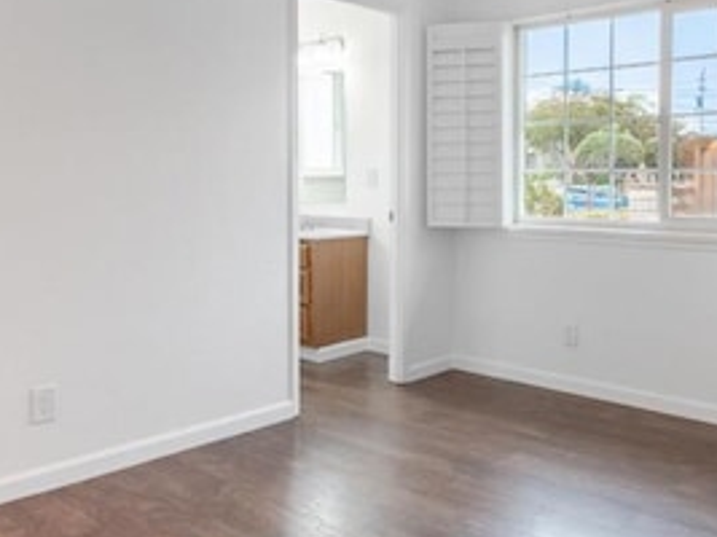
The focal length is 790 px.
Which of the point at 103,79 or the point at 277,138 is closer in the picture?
the point at 103,79

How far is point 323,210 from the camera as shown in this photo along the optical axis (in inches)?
220

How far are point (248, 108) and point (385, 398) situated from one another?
1.64m

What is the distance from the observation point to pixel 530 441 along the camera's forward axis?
11.4 ft

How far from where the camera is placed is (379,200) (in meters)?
5.19

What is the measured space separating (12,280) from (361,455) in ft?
4.88

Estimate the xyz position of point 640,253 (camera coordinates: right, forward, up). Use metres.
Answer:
(1.41, 3.82, 0.08)

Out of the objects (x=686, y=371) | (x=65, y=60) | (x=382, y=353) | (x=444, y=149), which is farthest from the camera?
(x=382, y=353)

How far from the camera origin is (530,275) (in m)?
4.31

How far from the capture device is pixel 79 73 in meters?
3.07

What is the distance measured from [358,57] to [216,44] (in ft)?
6.01

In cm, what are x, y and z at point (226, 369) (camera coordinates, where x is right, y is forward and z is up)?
(-56, 365, -43)

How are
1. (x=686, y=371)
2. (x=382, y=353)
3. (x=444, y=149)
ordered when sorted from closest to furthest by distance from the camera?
(x=686, y=371), (x=444, y=149), (x=382, y=353)

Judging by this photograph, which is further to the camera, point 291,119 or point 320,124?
point 320,124

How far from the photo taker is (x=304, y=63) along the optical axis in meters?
5.44

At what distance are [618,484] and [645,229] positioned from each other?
137 centimetres

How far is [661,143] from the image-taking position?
3.73 meters

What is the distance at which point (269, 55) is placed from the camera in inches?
143

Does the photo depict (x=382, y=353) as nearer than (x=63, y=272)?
No

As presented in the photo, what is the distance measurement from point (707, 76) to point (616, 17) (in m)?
0.61

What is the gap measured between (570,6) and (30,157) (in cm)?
266

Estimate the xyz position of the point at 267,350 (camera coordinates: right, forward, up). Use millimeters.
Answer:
(-401, 3790, -360)

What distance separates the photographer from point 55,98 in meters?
3.02
